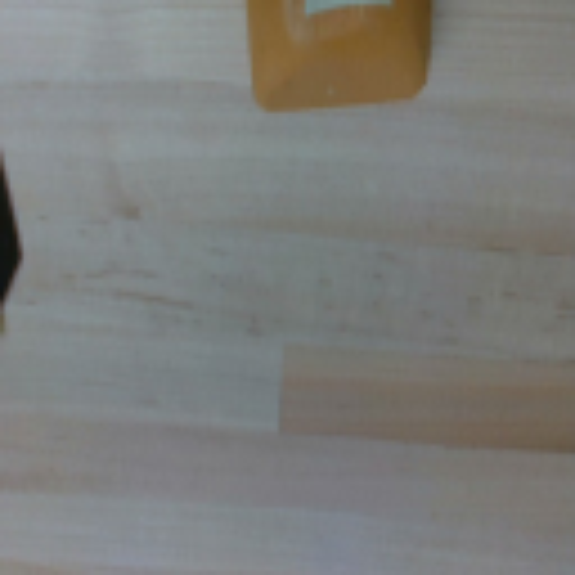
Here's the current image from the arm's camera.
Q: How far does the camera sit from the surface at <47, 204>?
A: Roughly 17.5 cm.
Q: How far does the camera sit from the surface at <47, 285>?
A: Roughly 18.7 cm.
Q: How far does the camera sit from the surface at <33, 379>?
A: Roughly 20.4 cm.
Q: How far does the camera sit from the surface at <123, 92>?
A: Roughly 16.0 cm.
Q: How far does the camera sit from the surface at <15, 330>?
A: Roughly 19.5 cm.
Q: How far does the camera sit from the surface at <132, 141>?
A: Roughly 16.5 cm.
